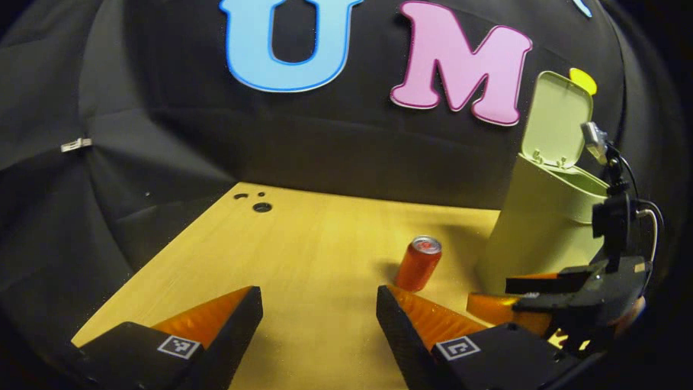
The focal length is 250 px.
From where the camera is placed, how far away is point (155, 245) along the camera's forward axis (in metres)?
0.640

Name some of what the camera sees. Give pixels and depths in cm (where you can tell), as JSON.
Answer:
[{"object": "can", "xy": [419, 262], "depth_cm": 38.7}, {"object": "bin", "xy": [540, 225]}]

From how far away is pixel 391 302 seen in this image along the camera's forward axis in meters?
0.137

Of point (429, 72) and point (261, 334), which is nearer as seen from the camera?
point (261, 334)

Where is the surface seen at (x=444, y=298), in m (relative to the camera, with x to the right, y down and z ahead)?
(0.190, 0.223, 0.400)

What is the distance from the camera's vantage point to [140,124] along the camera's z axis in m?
0.513

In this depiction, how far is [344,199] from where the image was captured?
748mm

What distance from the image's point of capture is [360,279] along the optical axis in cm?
44.4

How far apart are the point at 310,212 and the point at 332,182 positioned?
0.121 m

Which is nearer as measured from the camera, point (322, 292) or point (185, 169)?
point (322, 292)

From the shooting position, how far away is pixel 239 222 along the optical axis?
22.35 inches

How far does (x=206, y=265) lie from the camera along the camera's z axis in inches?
16.07

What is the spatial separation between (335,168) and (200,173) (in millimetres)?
433

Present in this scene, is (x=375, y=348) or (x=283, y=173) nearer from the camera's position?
(x=375, y=348)

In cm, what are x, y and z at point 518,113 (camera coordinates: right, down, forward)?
(47.2, -23.3, 49.9)

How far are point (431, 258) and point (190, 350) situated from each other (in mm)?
381

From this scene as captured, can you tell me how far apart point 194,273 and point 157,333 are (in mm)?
388

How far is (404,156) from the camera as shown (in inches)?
24.78
